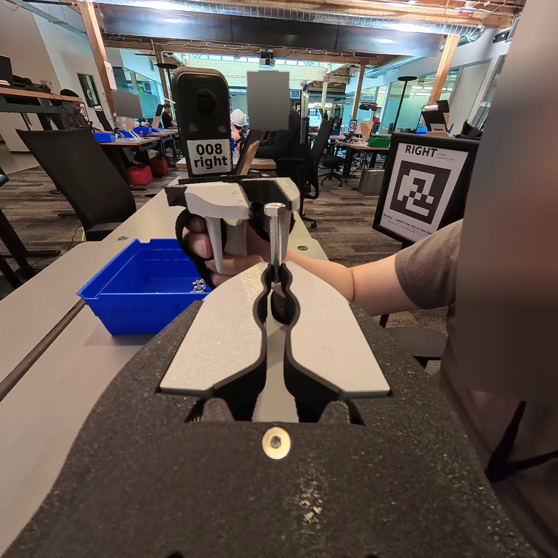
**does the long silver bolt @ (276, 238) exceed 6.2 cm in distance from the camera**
Yes

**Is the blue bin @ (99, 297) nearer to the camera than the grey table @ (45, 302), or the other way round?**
The blue bin

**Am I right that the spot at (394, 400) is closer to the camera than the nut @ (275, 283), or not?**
Yes

